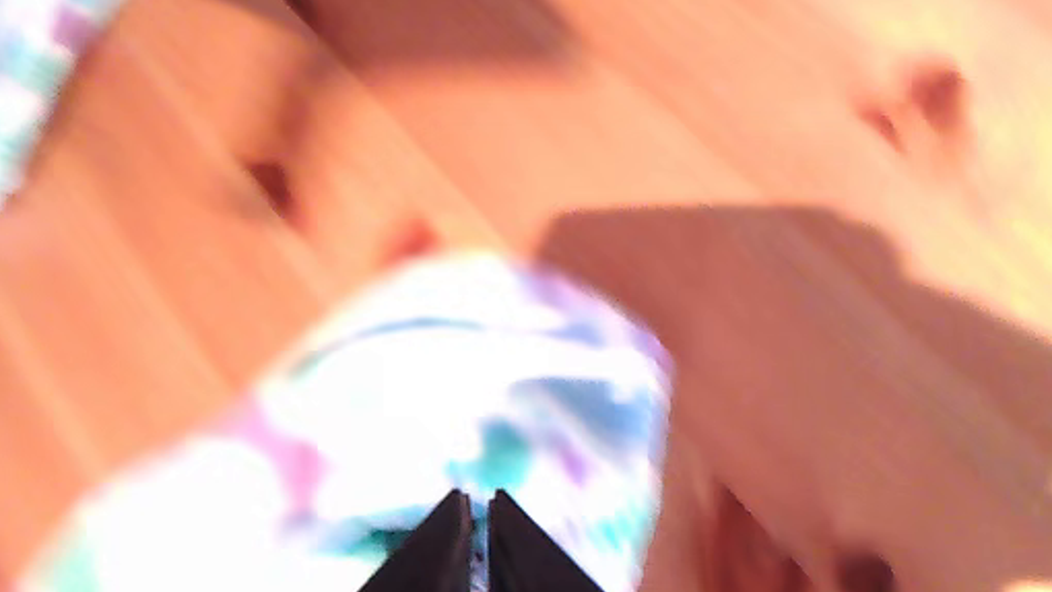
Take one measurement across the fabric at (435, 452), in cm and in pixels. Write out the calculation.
True size ≈ 17.1 cm
Edges: (58, 537), (668, 401)
Apparent size = √((668 − 58)² + (537 − 401)²) = 625 px
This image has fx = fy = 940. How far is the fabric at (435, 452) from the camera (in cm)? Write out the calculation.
Distance from the camera = focal length × true size ÷ apparent size = 940 × 17.1 ÷ 625 = 25.7 cm
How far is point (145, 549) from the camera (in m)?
0.24
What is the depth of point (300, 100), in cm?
30.7
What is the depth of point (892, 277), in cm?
24.2
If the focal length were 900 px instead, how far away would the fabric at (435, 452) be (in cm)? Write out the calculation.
Distance from the camera = focal length × true size ÷ apparent size = 900 × 17.1 ÷ 625 = 24.6 cm
